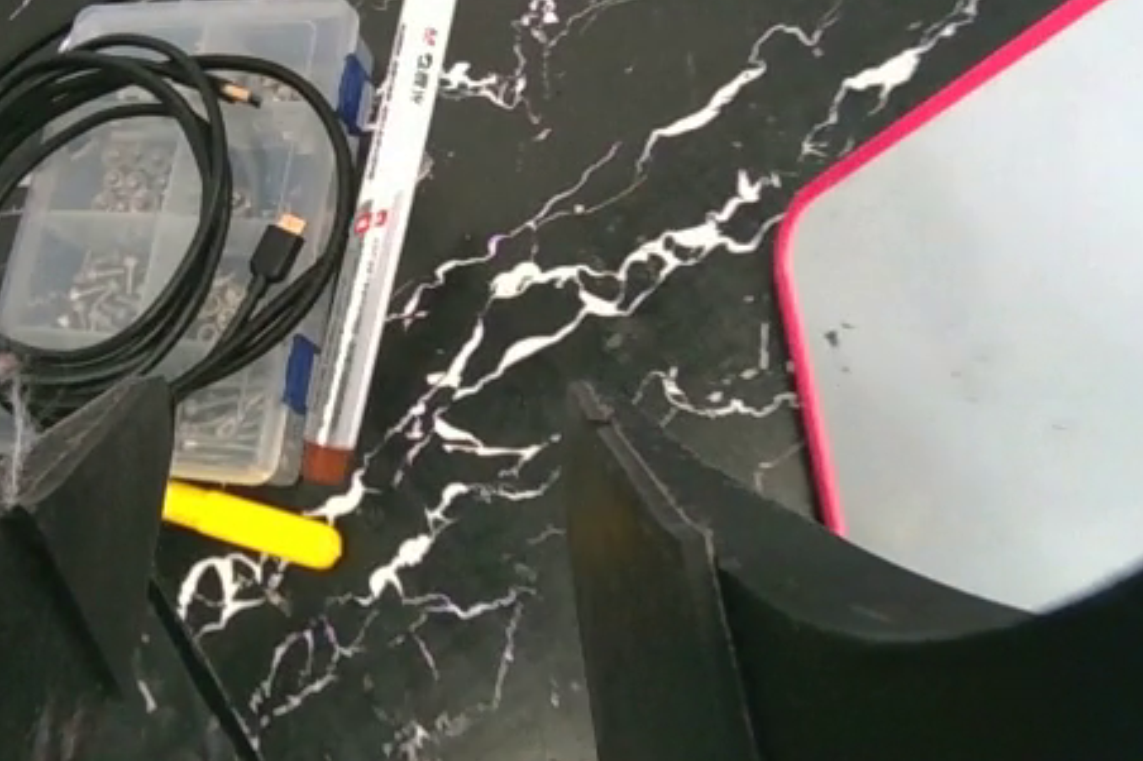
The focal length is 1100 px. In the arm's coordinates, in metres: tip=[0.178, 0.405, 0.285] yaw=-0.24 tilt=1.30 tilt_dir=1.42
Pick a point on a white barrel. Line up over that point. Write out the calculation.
White barrel: pixel (393, 137)
Where the gripper would land: (630, 611)
Offset right in the image: about -0.007 m
Offset up in the image: about 0.064 m
Image right, in the arm's axes = (cos(yaw), sin(yaw)) = (cos(-0.24), sin(-0.24)) = (0.971, -0.238)
Image up, in the arm's axes = (-sin(yaw), cos(yaw)) = (0.238, 0.971)
Move = offset right * image right + offset up * image up = -0.007 * (0.971, -0.238) + 0.064 * (0.238, 0.971) = (0.008, 0.064) m
New position = tip + move = (0.178, 0.405) + (0.008, 0.064) = (0.186, 0.469) m
Distance to move = sqrt(0.008^2 + 0.064^2) = 0.064 m
Lined up already (within 0.02 m)? 0.064 >= 0.02, so no
